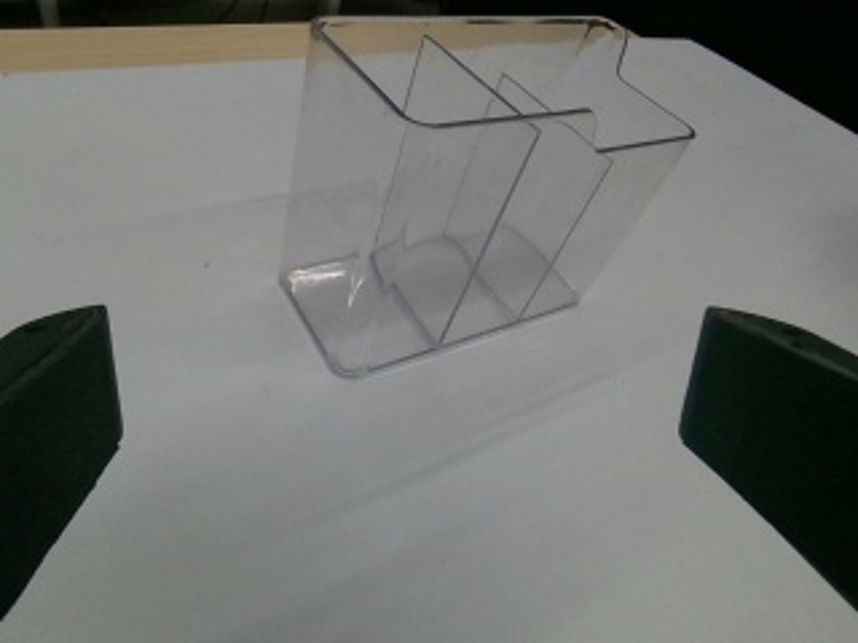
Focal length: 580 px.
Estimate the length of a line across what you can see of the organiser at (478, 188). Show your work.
Real span: about 13.2 cm
Opposite edges: (291, 196), (650, 200)
Apparent span = sqrt((650 - 291)^2 + (200 - 196)^2) = 359 px
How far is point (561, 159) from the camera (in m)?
0.169
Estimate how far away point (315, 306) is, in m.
0.211
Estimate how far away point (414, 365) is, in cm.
21.8
